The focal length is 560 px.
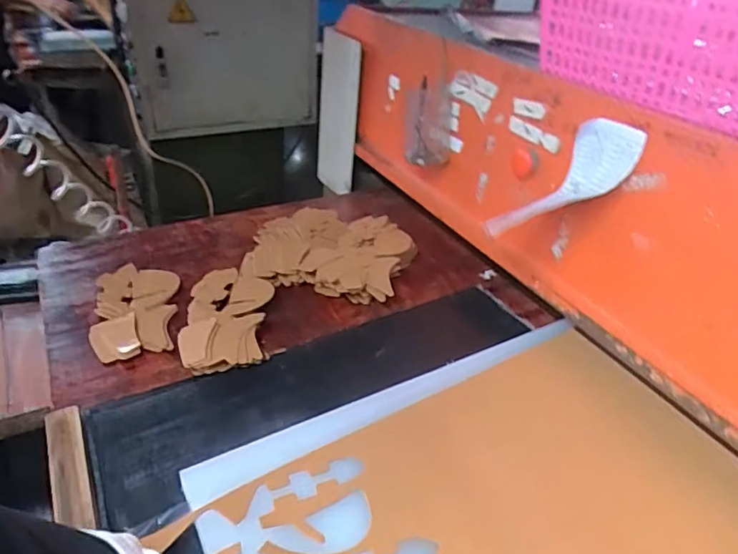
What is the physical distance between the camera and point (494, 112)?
0.811 m

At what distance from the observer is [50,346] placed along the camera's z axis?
771 mm

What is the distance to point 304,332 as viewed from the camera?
0.783 meters

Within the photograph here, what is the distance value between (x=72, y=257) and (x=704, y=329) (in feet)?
3.038

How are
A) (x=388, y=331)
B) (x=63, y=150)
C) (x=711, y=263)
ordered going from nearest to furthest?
1. (x=711, y=263)
2. (x=388, y=331)
3. (x=63, y=150)

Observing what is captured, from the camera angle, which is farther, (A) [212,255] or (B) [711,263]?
(A) [212,255]

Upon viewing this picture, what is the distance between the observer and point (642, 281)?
0.646m

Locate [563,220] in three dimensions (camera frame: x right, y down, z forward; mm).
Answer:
(251, -73, 723)

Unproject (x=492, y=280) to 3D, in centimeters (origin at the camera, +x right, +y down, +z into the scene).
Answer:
(20.3, 0.6, 92.6)

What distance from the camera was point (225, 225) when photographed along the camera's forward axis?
1032 millimetres

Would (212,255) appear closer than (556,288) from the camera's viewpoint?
No

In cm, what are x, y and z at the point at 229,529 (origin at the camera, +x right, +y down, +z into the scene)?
(-12.6, 22.9, 51.1)

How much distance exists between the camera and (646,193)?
2.021 feet

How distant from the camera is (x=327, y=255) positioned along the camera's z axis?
0.871 metres

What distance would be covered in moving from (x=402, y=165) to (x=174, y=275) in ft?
1.387

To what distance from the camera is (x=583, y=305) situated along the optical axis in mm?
717

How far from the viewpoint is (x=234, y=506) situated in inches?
20.87

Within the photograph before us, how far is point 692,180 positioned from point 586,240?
155mm

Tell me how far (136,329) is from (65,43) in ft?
5.242

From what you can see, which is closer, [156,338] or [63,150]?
[156,338]

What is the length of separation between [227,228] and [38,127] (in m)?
1.349

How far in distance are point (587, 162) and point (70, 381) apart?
695 mm

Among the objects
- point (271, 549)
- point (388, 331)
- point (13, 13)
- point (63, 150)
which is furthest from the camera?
point (13, 13)
